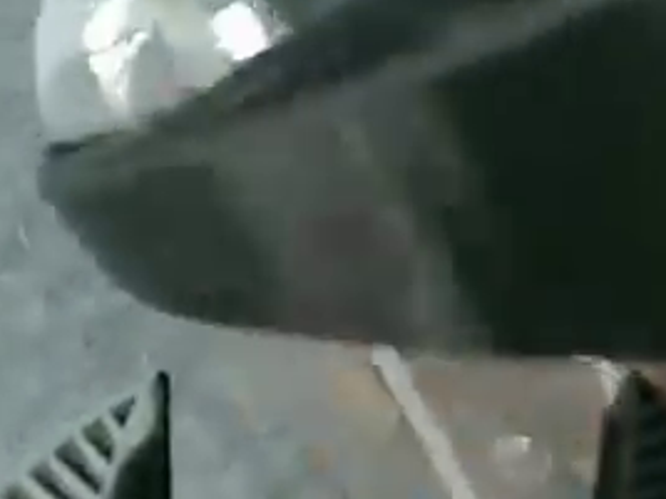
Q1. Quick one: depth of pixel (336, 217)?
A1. 0.071 m

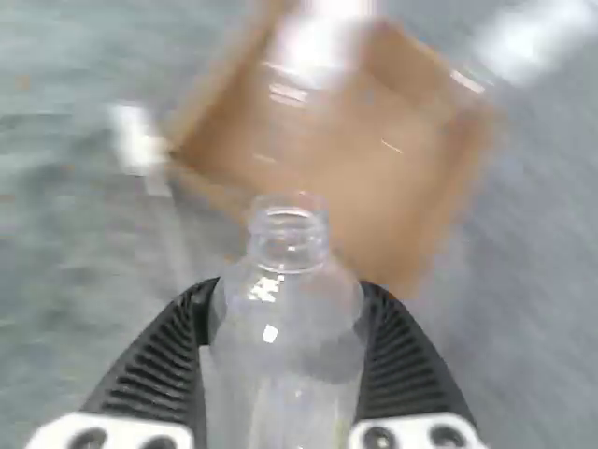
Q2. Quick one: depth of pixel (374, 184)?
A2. 0.303 m

